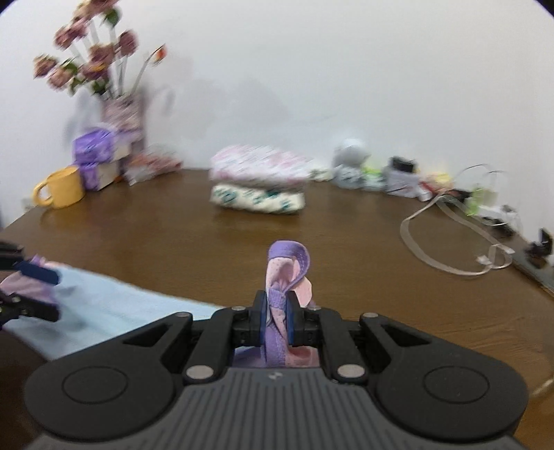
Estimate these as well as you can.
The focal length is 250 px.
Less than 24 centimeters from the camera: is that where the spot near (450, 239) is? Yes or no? no
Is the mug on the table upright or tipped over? It is upright.
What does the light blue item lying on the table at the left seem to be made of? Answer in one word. Fabric
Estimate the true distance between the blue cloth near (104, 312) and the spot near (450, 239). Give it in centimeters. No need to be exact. 60 centimeters
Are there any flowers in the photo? Yes, there are flowers at the upper left.
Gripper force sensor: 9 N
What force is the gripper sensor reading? 9 N
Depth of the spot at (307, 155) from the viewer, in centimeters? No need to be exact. 72 centimeters
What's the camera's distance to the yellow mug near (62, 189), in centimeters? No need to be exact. 45 centimeters
